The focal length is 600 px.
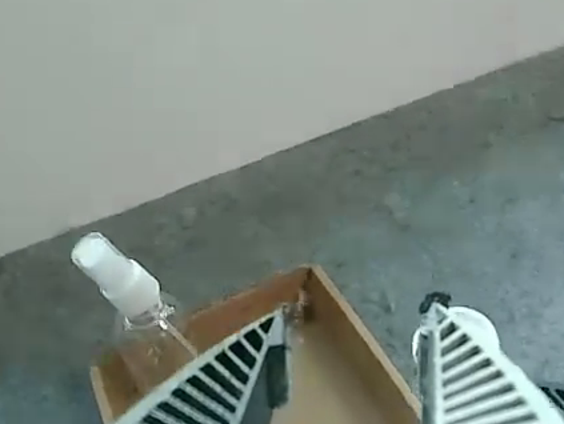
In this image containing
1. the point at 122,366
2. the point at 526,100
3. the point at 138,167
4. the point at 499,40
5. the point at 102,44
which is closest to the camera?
the point at 122,366

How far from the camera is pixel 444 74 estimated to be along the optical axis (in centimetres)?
58.1

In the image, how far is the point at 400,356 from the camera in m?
0.369

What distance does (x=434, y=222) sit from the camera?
17.48 inches

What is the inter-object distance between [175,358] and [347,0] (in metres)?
0.316

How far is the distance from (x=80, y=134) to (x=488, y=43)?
386 mm

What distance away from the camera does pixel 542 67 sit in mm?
569

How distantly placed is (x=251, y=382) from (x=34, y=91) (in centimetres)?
37.3

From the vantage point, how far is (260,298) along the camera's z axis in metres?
0.380

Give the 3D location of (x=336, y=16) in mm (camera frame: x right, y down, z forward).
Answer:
(44, -158, 493)

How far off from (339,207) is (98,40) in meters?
0.208

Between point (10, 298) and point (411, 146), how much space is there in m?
0.332

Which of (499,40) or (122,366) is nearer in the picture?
(122,366)

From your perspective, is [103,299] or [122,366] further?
[103,299]

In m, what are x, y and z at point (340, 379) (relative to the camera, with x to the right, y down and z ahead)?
(0.036, 0.102, 0.361)

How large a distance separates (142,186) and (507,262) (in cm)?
29.3

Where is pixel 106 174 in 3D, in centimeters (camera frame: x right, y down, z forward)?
(-13.9, -3.0, 48.5)

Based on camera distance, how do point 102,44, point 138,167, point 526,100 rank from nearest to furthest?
point 102,44 → point 138,167 → point 526,100

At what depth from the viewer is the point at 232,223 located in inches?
18.24

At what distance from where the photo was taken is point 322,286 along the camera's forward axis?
0.366m

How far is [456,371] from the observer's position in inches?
4.05

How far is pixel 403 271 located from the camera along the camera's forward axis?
16.35 inches
